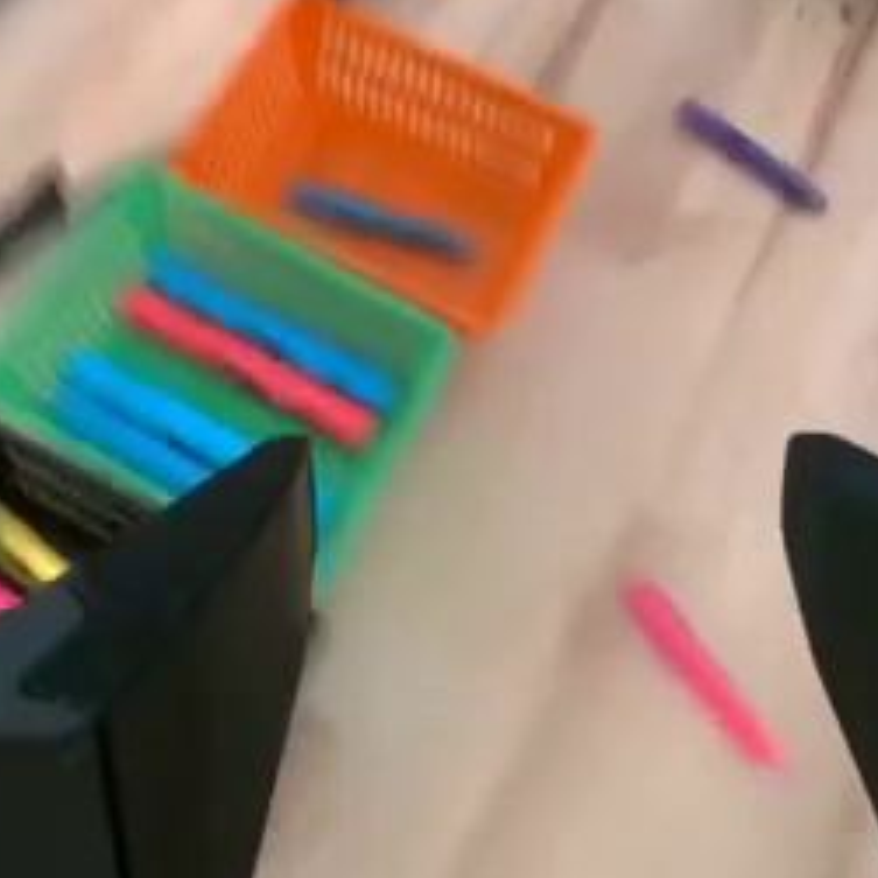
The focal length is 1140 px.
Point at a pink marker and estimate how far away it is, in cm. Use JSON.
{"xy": [652, 606], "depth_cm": 46.5}
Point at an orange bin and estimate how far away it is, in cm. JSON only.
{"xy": [351, 110], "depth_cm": 54.5}
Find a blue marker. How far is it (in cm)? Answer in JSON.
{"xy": [358, 376], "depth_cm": 47.4}
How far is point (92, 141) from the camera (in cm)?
52.2
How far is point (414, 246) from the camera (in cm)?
52.3
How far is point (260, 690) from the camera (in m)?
0.085
